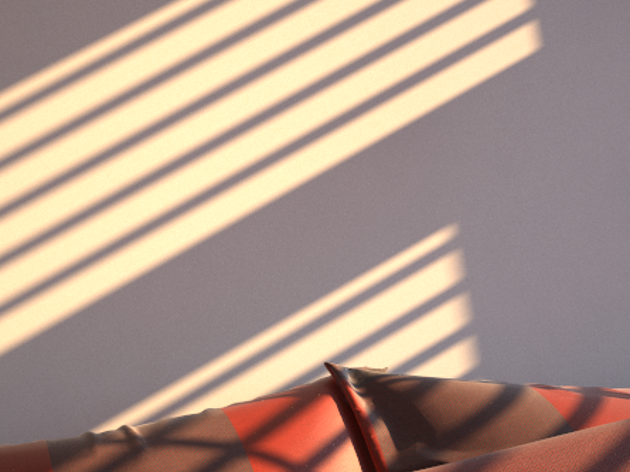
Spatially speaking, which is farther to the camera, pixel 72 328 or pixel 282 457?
pixel 72 328

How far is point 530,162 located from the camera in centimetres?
211

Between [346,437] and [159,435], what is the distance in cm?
26

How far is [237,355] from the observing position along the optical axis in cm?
197

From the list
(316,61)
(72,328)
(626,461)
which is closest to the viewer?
(626,461)

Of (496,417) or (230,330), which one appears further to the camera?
(230,330)

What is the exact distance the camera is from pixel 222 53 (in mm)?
2017

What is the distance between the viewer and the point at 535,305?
2.09m

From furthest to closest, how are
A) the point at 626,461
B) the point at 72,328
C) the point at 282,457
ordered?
the point at 72,328
the point at 282,457
the point at 626,461

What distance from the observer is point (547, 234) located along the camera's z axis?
211cm

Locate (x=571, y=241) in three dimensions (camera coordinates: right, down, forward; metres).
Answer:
(0.42, 0.01, 2.12)

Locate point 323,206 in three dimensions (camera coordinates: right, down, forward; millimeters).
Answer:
(12, -47, 2026)

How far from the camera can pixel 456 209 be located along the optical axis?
2077 millimetres

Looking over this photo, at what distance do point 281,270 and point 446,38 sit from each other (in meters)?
0.47

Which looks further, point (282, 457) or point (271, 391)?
point (271, 391)

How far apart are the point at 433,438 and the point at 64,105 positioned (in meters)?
0.77

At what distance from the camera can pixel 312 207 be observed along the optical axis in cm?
202

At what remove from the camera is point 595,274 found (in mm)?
2118

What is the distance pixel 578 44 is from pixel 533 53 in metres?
0.08

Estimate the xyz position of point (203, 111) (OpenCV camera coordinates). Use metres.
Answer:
(-0.18, -0.20, 2.00)

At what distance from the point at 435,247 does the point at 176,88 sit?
1.61 ft

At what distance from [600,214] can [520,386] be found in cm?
43

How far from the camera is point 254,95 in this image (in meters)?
2.02
